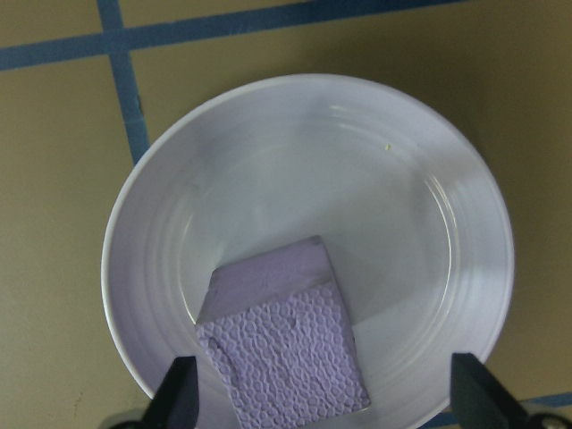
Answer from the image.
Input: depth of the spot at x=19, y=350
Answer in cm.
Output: Approximately 22.8 centimetres
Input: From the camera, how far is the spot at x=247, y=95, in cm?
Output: Approximately 18.0 centimetres
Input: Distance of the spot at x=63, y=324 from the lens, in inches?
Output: Approximately 8.9 inches
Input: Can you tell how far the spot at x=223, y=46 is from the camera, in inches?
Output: Approximately 7.7 inches
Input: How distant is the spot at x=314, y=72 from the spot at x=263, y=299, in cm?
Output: Approximately 11.1 centimetres
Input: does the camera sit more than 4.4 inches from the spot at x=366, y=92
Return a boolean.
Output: True
